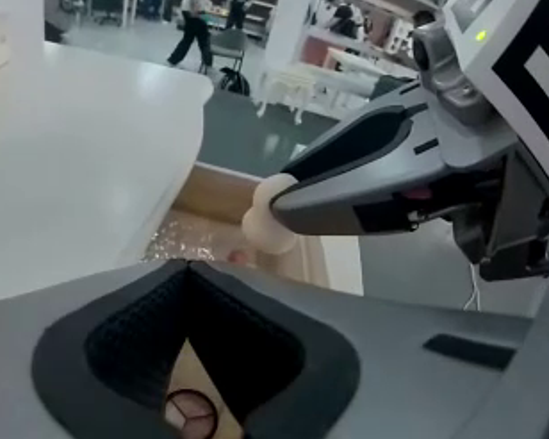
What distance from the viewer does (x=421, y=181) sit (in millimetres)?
115

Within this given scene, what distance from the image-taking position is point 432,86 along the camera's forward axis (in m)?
0.134

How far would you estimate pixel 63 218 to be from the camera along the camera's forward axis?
0.450 feet

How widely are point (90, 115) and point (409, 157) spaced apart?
268 mm

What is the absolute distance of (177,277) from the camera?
0.334ft

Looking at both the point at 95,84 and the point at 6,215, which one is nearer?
the point at 6,215

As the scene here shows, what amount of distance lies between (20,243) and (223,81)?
272.8 centimetres

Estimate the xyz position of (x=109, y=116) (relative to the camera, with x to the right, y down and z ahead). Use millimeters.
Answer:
(-163, -97, 221)

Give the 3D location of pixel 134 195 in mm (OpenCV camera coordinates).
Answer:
(-97, -13, 175)

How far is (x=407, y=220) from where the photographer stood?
0.135 m

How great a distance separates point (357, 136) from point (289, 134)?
2001 millimetres

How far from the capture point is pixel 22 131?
0.518ft

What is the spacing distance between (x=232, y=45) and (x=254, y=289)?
3346 millimetres

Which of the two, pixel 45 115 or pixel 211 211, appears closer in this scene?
pixel 45 115

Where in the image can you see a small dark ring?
(193, 413)

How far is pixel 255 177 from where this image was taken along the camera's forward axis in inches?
13.54

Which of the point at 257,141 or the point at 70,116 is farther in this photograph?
the point at 257,141

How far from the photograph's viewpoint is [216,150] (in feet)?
5.425
